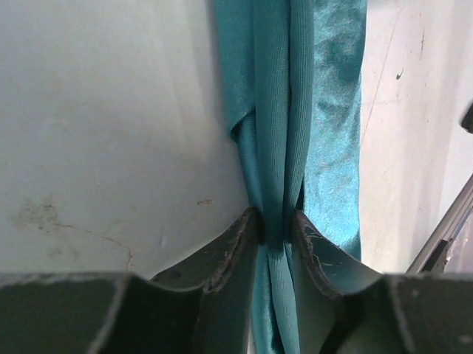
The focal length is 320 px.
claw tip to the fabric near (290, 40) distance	77 mm
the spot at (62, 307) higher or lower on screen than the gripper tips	lower
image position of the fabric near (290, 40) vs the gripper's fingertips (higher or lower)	higher
